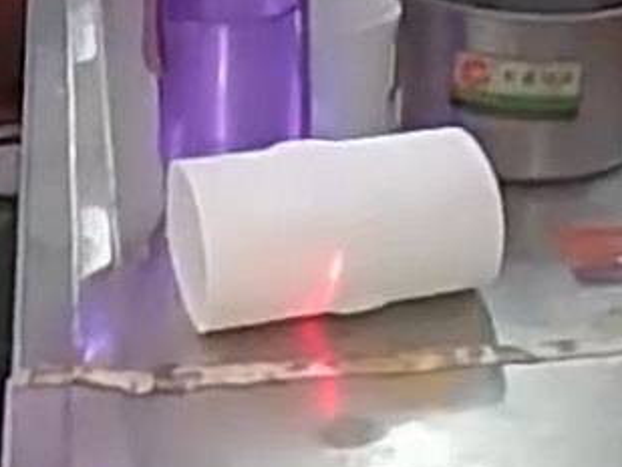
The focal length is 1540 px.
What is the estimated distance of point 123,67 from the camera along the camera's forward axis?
3.711 feet

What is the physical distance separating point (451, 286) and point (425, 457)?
108 millimetres

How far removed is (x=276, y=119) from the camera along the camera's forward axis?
2.489 feet

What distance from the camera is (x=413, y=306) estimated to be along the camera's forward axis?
66.4 cm

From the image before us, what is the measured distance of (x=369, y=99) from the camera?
779mm

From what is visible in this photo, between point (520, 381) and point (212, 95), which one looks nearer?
point (520, 381)

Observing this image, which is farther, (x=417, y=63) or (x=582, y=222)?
(x=417, y=63)

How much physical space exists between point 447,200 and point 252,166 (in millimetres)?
84

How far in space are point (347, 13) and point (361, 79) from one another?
4.5cm

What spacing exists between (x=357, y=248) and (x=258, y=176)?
0.178 feet

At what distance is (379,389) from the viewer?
2.041ft

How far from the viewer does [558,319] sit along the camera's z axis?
2.198 ft

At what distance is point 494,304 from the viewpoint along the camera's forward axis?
2.228 ft

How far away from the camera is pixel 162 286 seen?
0.755m

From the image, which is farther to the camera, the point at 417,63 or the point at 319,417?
the point at 417,63

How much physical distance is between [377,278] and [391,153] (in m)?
0.056

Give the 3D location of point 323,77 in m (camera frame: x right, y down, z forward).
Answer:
(0.006, -0.077, 0.763)

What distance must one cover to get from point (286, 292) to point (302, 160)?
2.49 inches

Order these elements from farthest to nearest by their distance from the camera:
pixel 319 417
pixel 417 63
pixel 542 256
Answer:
pixel 417 63
pixel 542 256
pixel 319 417

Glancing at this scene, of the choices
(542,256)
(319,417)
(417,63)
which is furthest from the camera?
(417,63)

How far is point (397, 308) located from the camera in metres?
0.661

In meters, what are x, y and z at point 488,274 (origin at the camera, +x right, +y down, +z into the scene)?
(0.076, 0.018, 0.657)

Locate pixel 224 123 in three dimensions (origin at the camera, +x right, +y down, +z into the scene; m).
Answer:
(-0.042, -0.053, 0.749)
